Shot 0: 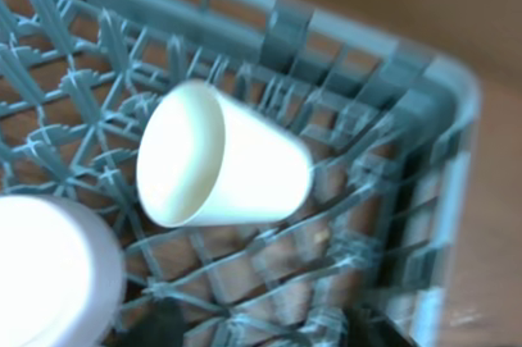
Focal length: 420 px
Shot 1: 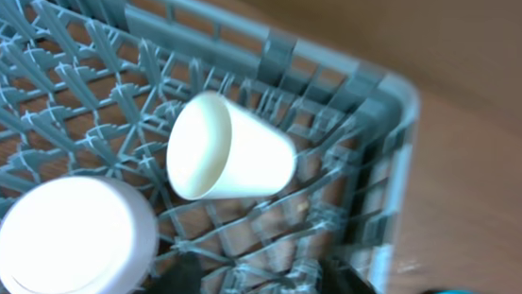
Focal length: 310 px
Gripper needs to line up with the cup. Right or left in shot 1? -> left
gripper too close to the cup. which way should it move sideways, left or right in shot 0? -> right
